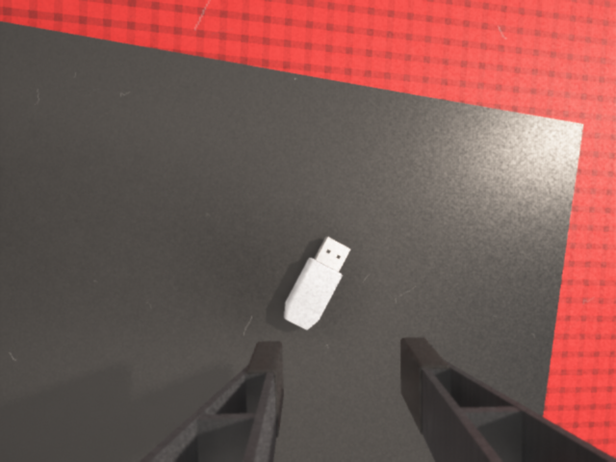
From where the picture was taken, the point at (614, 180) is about 0.207 m away.
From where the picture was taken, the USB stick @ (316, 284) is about 0.175 m away.
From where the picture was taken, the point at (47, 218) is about 0.165 m away.
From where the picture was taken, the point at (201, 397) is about 0.178 m away.
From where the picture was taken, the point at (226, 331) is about 0.178 m away.
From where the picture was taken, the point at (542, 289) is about 0.201 m away.
